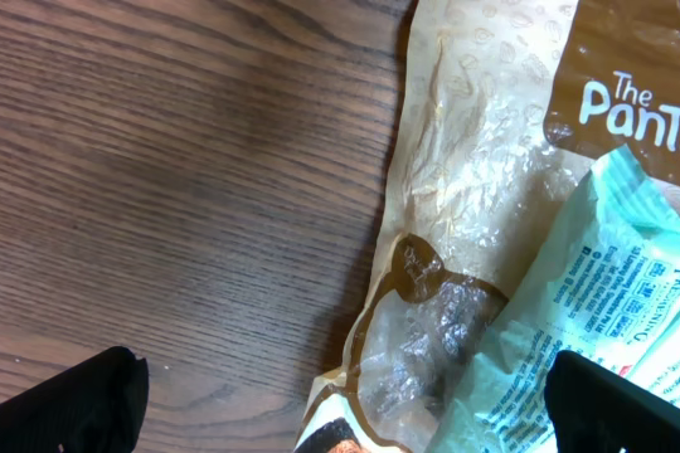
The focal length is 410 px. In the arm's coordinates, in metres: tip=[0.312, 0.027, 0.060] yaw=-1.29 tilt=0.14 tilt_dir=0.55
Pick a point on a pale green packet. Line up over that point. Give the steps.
Pale green packet: pixel (629, 266)
Spot straight below the gripper: (339, 258)
Error right in the image ≈ 0.067 m
Error up in the image ≈ 0.026 m
Image right, in the arm's axes = (cos(yaw), sin(yaw)) = (cos(-1.29), sin(-1.29)) = (0.277, -0.961)
Image up, in the arm's axes = (-sin(yaw), cos(yaw)) = (0.961, 0.277)
Move = error right × image right + error up × image up = 0.067 × (0.277, -0.961) + 0.026 × (0.961, 0.277) = (0.044, -0.057) m
New position = tip + move = (0.312, 0.027) + (0.044, -0.057) = (0.356, -0.030) m
Distance to move = √(0.044² + (-0.057)²) = 0.072 m
Already lined up (within 0.02 m)? 0.072 ≥ 0.02, so no
